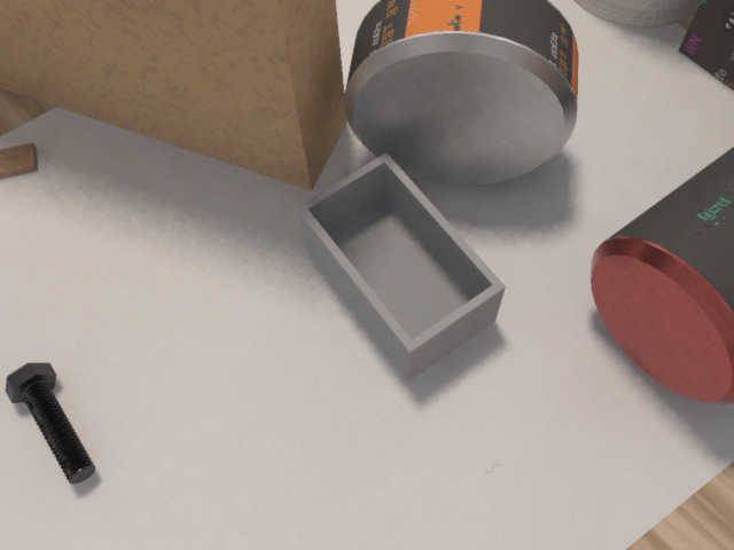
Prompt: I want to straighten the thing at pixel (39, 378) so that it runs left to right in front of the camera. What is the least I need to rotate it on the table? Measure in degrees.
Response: 54 deg.

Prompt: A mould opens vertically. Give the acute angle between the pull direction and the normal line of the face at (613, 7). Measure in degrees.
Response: 90 deg.

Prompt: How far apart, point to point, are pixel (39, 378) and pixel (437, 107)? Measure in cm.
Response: 17.3 cm.

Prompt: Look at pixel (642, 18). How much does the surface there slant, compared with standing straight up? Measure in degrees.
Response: 0 deg.

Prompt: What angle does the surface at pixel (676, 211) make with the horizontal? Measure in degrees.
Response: 42 deg.

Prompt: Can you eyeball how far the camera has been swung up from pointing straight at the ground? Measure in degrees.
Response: 27 deg.

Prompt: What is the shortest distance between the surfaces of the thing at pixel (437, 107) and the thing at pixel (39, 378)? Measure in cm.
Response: 14.3 cm.

